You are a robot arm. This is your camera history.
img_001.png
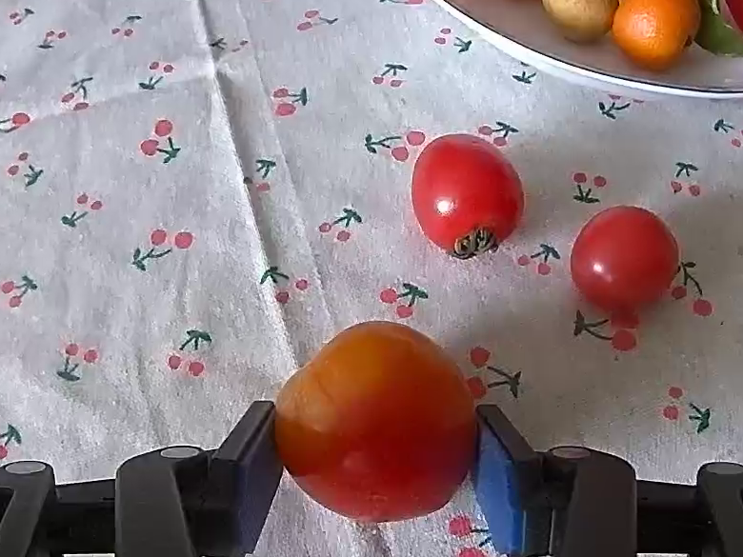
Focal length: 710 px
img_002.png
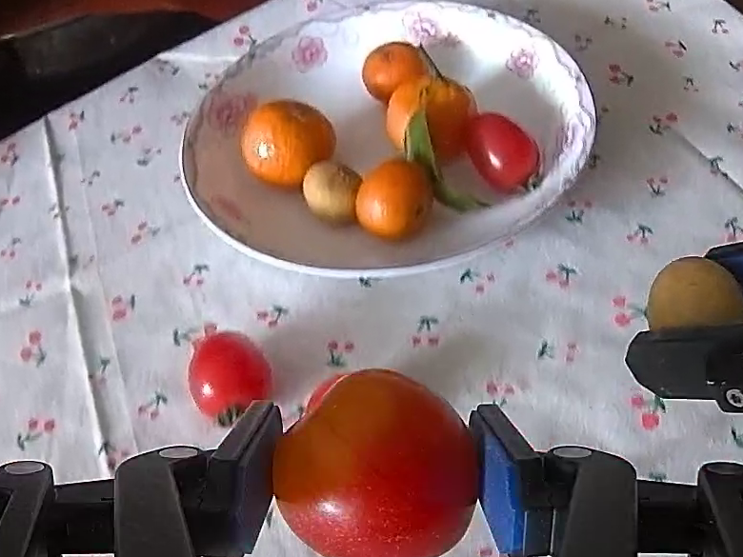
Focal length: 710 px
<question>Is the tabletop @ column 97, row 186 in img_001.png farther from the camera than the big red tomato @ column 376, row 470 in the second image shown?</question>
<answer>yes</answer>
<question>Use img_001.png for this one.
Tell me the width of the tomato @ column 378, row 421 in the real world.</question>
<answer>about 0.038 metres</answer>
